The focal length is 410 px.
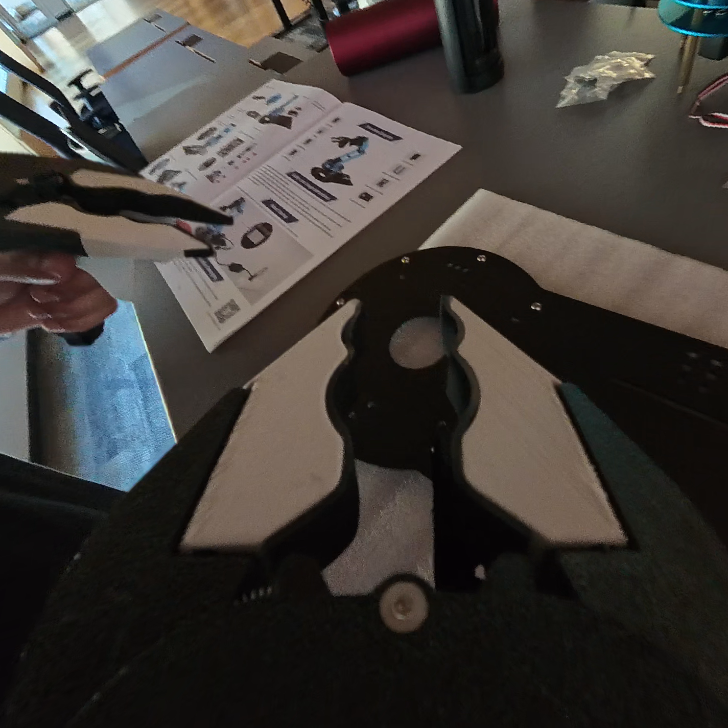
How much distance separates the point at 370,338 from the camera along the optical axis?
0.886 feet

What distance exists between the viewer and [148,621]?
0.194ft

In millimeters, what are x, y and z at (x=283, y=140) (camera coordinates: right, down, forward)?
(-93, -268, 490)

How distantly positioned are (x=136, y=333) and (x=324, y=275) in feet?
7.57

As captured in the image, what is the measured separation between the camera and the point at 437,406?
0.23 meters

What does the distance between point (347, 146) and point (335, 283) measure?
0.20m

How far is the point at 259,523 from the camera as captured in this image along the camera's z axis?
0.07 m

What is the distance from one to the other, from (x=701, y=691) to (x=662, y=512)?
0.03 metres

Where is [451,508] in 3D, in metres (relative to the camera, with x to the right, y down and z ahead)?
(0.044, 0.070, 0.203)

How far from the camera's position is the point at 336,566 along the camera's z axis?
0.700ft

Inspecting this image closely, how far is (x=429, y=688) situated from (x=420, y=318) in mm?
231

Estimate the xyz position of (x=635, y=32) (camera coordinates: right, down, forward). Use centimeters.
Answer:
(25.8, -31.6, 34.9)

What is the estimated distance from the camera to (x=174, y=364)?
14.00 inches

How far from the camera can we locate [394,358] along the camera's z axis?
0.26 metres

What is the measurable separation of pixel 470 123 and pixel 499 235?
165 millimetres

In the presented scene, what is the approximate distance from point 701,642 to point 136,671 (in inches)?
2.65

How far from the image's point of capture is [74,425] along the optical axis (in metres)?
2.12

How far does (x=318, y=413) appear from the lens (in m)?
0.09
